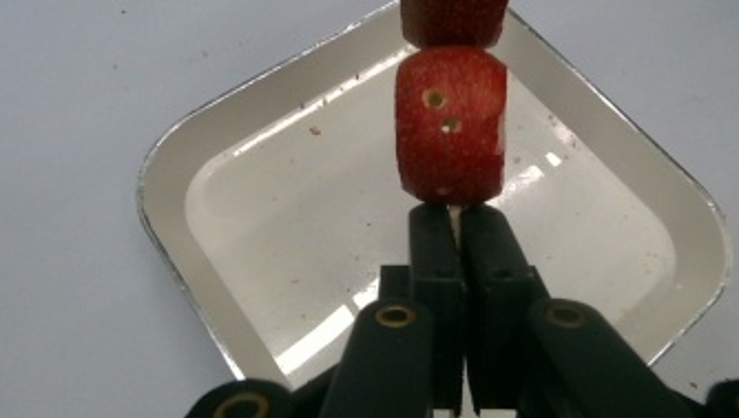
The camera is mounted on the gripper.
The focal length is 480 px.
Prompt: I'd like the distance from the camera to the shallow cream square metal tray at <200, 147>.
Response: Around 17.0 cm

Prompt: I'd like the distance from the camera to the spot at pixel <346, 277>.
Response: Around 15.7 cm

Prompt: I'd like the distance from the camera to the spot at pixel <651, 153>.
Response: Around 15.9 cm

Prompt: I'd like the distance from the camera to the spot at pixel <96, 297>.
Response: Around 15.9 cm

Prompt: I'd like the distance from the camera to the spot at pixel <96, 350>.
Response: Around 15.2 cm

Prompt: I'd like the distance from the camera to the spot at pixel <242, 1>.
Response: Around 20.8 cm

